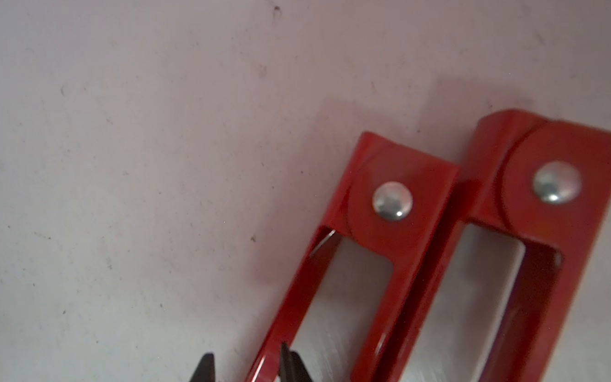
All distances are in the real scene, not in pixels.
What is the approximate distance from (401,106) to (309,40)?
4.3 centimetres

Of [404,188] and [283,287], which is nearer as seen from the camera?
[404,188]

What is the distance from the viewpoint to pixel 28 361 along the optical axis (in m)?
0.14

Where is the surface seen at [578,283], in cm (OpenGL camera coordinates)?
(7.0, -2.3, -9.5)

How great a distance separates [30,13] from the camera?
0.453ft

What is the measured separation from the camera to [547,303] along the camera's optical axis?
0.10 m

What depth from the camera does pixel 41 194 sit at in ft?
0.45

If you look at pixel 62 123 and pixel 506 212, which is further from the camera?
pixel 62 123

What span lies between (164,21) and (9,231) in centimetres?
12.7

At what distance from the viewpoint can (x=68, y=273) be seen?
134 mm

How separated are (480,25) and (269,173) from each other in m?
0.09

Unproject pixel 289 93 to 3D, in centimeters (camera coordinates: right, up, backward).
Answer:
(-0.8, 3.7, -12.6)

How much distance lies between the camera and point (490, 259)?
114 mm

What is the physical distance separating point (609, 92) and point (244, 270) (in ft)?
0.46

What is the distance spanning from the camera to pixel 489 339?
0.11 metres

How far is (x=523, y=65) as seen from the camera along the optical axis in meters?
0.12

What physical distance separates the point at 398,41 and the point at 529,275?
0.276 feet

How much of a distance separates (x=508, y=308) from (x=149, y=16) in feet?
0.57

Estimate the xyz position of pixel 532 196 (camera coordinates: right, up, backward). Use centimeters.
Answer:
(6.0, -0.1, -9.5)

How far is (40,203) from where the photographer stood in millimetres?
136

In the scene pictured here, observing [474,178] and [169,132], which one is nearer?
[474,178]
